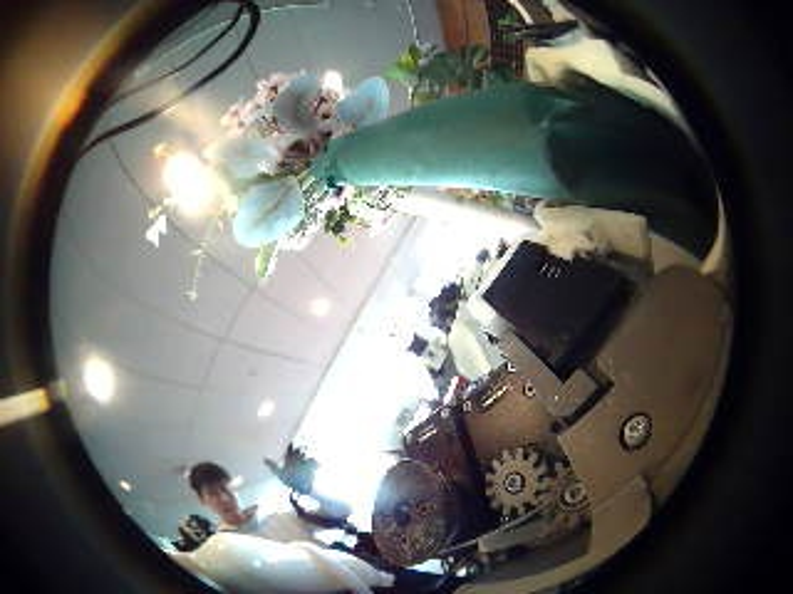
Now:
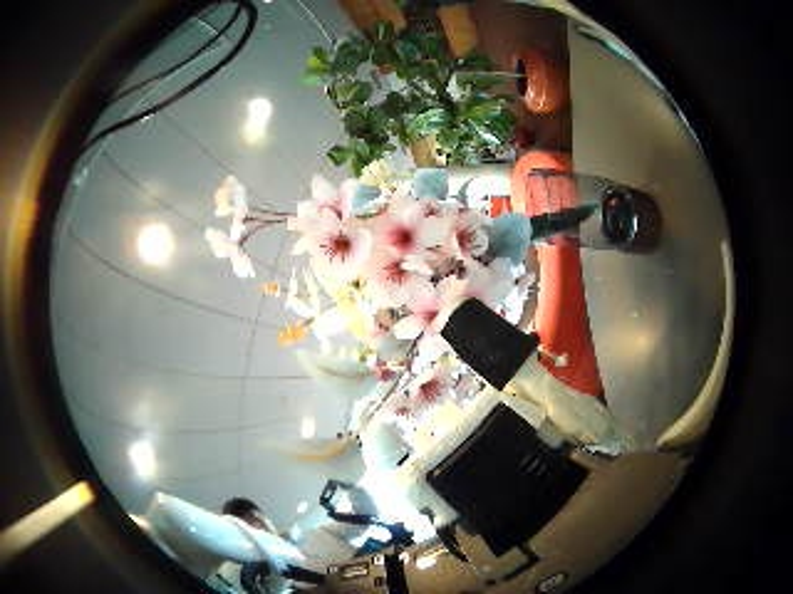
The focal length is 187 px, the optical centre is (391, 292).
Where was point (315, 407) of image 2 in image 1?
[281, 388]
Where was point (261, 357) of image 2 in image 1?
[246, 323]
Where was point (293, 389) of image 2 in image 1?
[266, 365]
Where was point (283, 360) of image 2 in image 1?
[266, 333]
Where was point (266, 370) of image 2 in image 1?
[247, 337]
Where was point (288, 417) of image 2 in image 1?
[252, 390]
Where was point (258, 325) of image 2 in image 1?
[254, 291]
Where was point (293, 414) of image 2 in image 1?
[258, 389]
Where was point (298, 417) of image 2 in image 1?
[262, 392]
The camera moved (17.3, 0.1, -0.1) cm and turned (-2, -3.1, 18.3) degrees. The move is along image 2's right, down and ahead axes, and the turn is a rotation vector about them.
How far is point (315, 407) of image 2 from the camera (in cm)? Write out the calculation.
Same point in image 1: (281, 388)
Lens distortion: too large to triangulate
Estimated depth ~ 255.2 cm
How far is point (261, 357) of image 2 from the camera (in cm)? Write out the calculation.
Same point in image 1: (246, 323)
Lens distortion: too large to triangulate
Estimated depth ~ 178.4 cm
